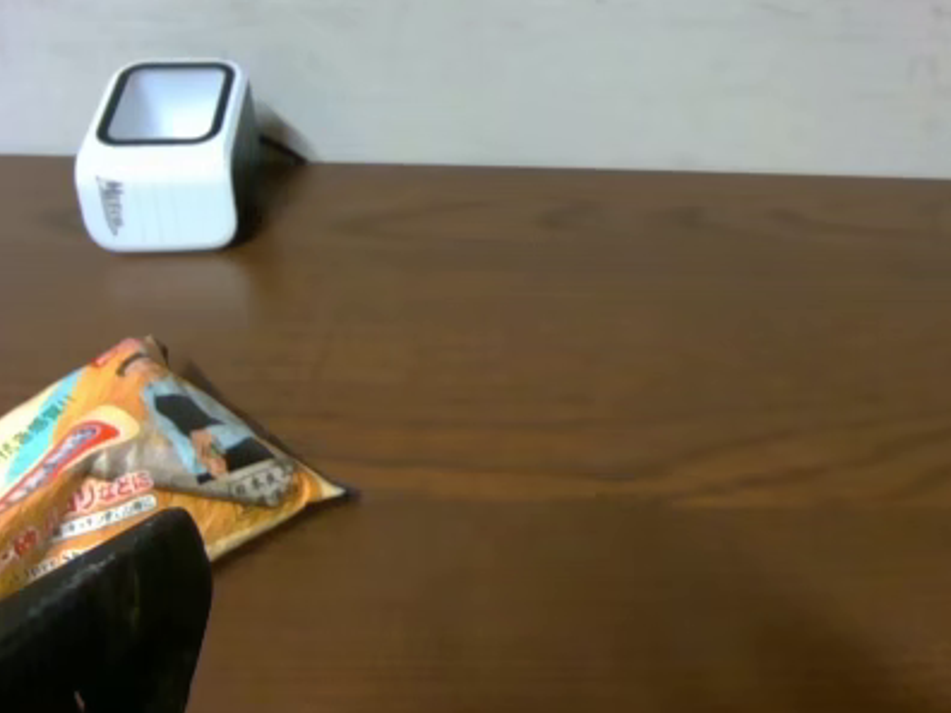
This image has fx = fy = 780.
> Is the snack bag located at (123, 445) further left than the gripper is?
yes
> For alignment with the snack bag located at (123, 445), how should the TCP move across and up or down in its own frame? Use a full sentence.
To center the snack bag located at (123, 445) on the tool axis, the gripper moves 17.0 centimeters to the left and 9.7 centimeters down.
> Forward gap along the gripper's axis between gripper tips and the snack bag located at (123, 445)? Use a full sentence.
The fingertips would draw level with the snack bag located at (123, 445) after a forward move of 15.8 centimeters.
